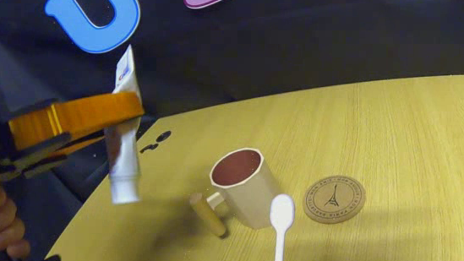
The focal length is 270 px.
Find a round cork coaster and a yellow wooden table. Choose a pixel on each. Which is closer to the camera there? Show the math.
Round cork coaster: at (334, 198), depth ≈ 37.3 cm
Yellow wooden table: at (442, 209), depth ≈ 28.9 cm
Depths: 28.9 < 37.3
Answer: yellow wooden table
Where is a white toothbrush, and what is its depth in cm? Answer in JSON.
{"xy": [281, 224], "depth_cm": 15.6}
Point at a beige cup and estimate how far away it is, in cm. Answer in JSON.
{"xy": [242, 184], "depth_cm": 32.6}
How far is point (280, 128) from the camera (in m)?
0.579
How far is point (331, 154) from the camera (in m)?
0.455
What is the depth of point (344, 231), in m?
0.328
